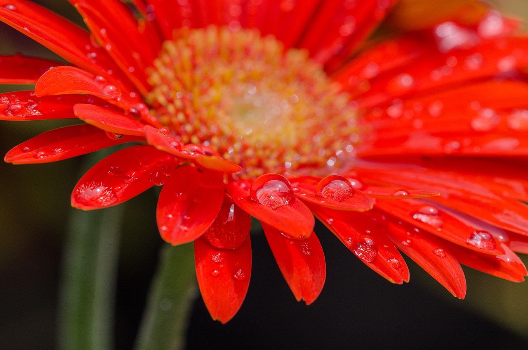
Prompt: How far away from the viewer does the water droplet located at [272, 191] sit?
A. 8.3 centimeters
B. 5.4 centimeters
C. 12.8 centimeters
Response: A

